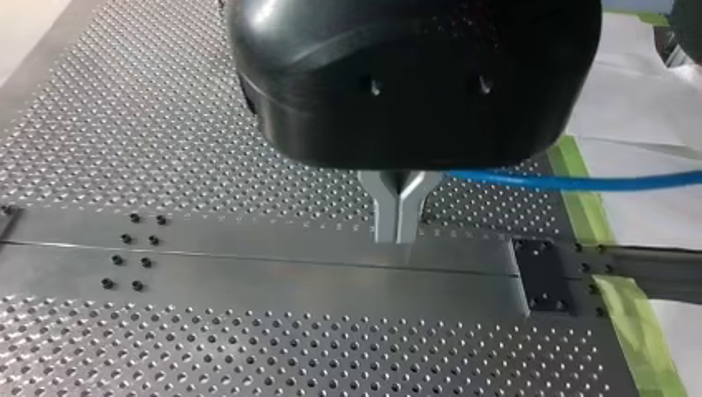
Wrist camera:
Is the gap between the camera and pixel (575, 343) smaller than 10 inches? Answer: no
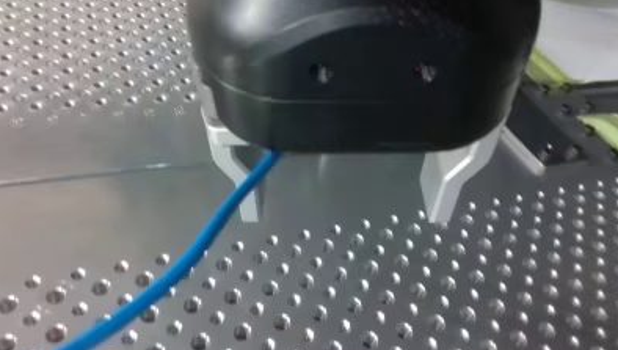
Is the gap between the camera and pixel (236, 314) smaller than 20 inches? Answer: yes
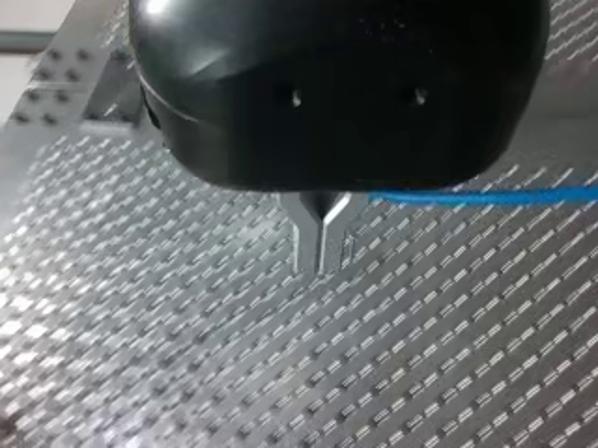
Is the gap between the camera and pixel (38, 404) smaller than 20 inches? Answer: yes
